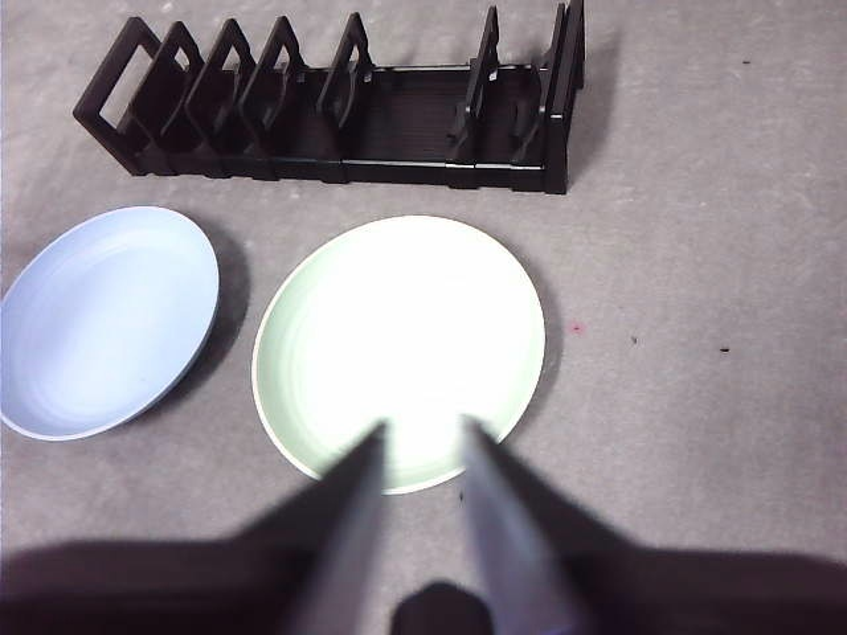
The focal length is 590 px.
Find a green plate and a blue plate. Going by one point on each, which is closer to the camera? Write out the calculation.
Green plate: pixel (396, 331), depth: about 42.6 cm
Blue plate: pixel (107, 326), depth: about 48.1 cm
Depths: 42.6 < 48.1
Answer: green plate
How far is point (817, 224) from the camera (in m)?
0.39
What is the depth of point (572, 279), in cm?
41.6
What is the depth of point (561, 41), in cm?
41.3
